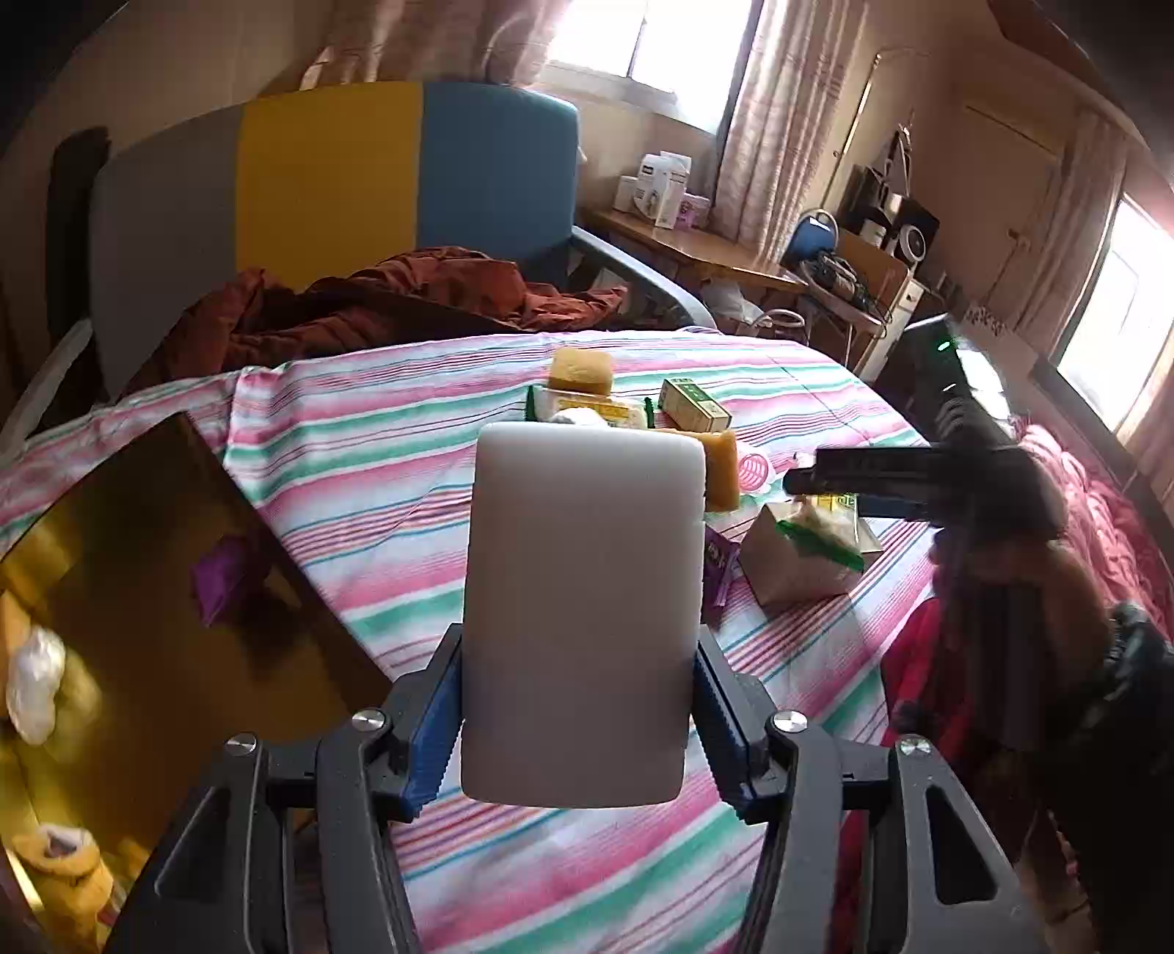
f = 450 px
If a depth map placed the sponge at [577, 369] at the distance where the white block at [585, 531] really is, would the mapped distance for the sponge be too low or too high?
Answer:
Too low
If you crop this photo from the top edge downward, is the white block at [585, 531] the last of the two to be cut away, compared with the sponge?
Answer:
Yes
